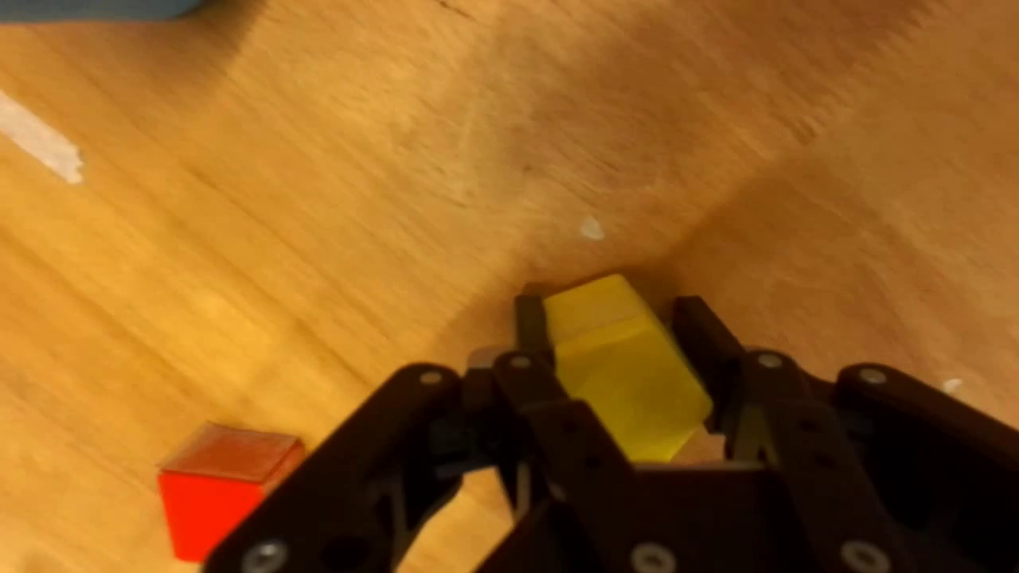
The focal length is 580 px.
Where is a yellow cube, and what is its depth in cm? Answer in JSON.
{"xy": [629, 375], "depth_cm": 14.2}
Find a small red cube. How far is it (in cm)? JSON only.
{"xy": [208, 501], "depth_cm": 19.8}
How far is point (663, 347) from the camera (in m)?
0.141
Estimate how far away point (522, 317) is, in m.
0.150
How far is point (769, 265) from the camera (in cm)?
16.7
